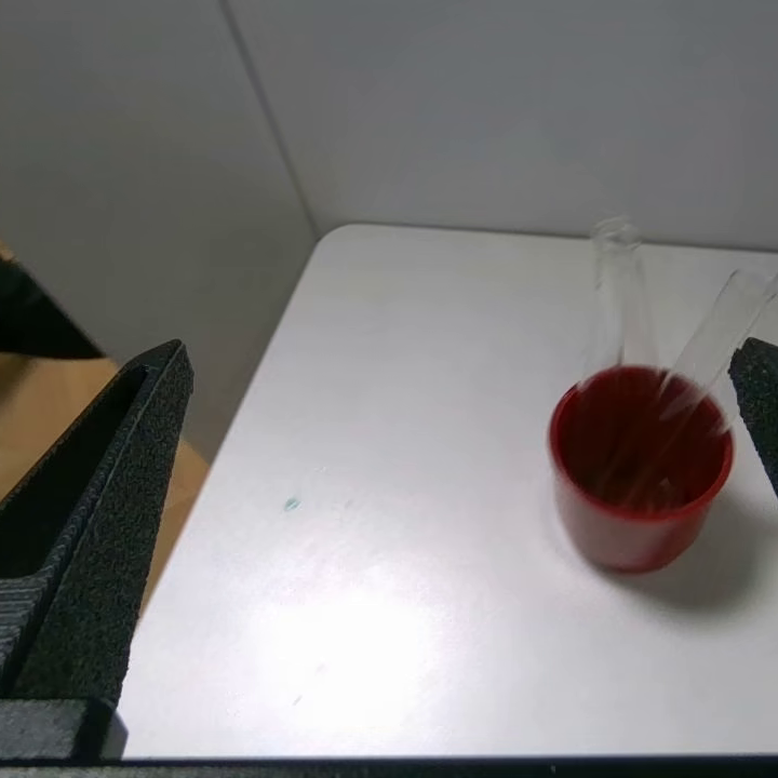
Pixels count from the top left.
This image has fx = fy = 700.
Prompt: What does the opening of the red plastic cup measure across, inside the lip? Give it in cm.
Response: 8 centimeters

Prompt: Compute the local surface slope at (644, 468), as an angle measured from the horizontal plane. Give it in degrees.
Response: 63 deg

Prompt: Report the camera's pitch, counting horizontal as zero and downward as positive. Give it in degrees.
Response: 54 deg

